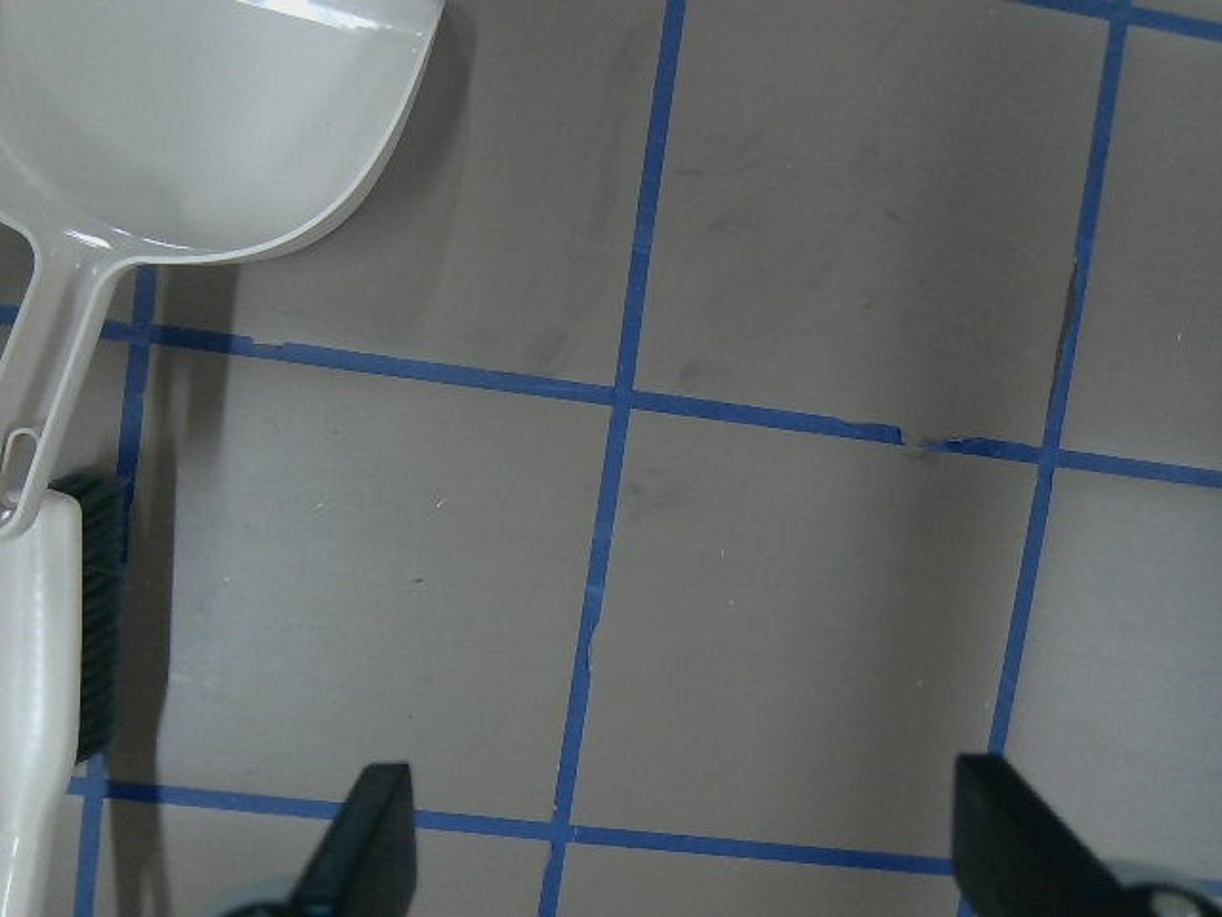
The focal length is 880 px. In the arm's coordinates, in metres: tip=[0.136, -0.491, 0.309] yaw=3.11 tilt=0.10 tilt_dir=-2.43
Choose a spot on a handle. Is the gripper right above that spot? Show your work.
Handle: at (65, 304)
Spot straight below the gripper: (597, 554)
Gap right in the picture ≈ -0.228 m
Gap up in the picture ≈ 0.122 m
Picture right, in the arm's axes = (cos(yaw), sin(yaw)) = (cos(3.11), sin(3.11)) = (-1.000, 0.032)
Picture up, in the arm's axes = (-sin(yaw), cos(yaw)) = (-0.032, -1.000)
Move = gap right × picture right + gap up × picture up = -0.228 × (-1.000, 0.032) + 0.122 × (-0.032, -1.000) = (0.224, -0.129) m
Target = tip + move = (0.136, -0.491) + (0.224, -0.129) = (0.360, -0.620) m
Distance to move = √(0.224² + (-0.129)²) = 0.258 m
Lined up (within 0.02 m)? 0.258 ≥ 0.02, so no
